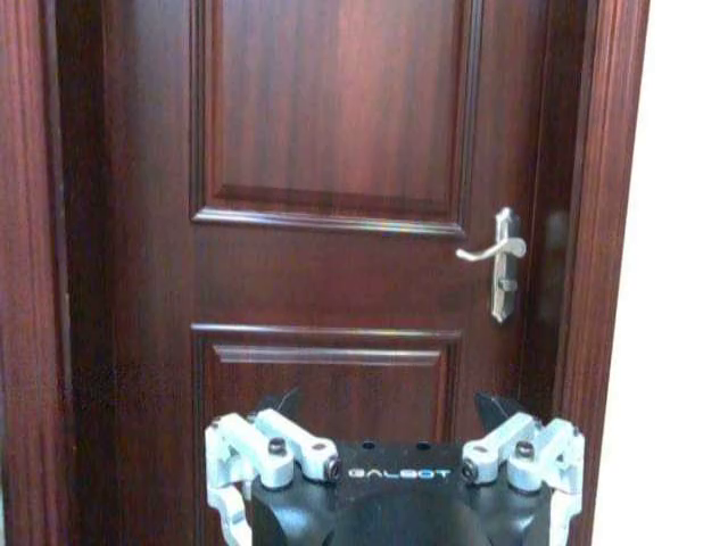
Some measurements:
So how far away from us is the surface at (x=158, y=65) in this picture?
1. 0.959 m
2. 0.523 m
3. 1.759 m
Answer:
2
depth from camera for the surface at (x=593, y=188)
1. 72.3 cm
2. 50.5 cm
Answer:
2
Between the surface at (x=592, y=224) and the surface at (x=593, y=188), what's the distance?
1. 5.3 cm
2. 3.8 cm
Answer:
2
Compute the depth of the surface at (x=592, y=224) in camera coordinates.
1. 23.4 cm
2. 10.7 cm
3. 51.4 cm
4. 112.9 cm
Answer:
3
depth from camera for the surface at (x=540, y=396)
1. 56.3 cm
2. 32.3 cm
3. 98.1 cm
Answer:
1
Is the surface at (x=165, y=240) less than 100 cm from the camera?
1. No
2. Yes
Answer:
2
